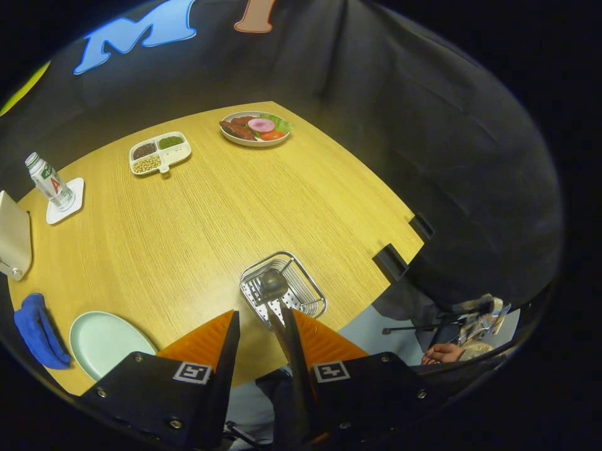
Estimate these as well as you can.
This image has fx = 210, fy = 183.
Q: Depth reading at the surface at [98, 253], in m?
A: around 0.234 m
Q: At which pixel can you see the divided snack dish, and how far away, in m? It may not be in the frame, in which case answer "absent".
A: [160, 153], 0.397 m
